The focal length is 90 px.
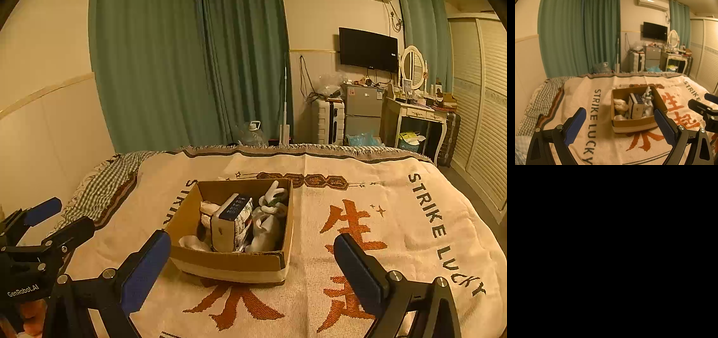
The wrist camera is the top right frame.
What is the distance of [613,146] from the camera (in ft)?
0.91

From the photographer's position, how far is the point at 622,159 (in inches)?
8.65

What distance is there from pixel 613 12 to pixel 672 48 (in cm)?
182.1

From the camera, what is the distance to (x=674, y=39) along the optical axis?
6.136 ft

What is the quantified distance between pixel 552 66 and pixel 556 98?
57.2cm

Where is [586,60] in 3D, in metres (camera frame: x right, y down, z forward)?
(-0.794, -0.582, 2.166)

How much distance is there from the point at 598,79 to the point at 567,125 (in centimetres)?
61.3

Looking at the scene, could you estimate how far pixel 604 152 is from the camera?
24.8 centimetres

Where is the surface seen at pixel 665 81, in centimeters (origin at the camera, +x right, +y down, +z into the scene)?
(40.9, -1.3, 64.5)

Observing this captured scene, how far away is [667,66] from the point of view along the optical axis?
1922mm

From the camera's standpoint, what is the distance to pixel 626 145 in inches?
10.91

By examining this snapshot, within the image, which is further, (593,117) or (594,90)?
(594,90)

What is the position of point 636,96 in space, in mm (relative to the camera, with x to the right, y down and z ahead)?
(89, 64, 384)

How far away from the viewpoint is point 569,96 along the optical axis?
0.46 metres

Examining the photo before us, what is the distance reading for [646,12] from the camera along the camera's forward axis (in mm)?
1633

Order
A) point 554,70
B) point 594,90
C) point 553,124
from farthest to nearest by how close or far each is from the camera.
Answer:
point 554,70 → point 594,90 → point 553,124

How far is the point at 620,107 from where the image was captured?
0.40 m

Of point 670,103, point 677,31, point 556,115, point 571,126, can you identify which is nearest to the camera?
point 571,126

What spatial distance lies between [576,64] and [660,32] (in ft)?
7.09

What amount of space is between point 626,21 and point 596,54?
3.798 feet

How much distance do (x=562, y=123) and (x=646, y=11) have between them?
2.62m

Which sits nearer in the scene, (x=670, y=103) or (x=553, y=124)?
(x=553, y=124)
